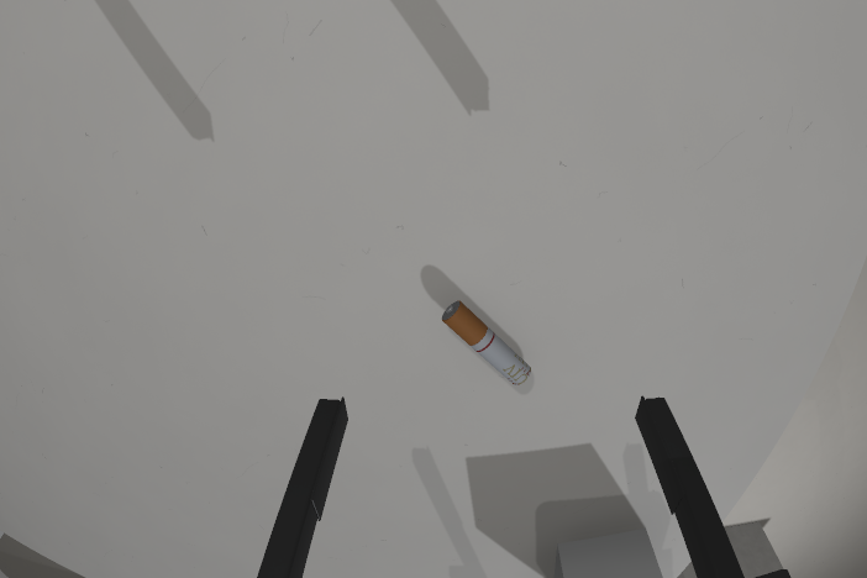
how far till the fingertips are even with the battery
Approx. 4.3 centimetres.

Find the gripper-frame vertical offset from the pointing axis to the point at x=464, y=530.
Roughly 14.7 centimetres down.

Tell me how to nudge the arm so it's aiming right at the point at x=9, y=187.
Needs 24.6 centimetres left and 7.3 centimetres up to point at the point at x=9, y=187.

Must the end effector translate rightward to align with the point at x=126, y=371? (Y/N)
N

Sideways move to line up with the point at x=464, y=530, please.
Around 0.8 centimetres left.

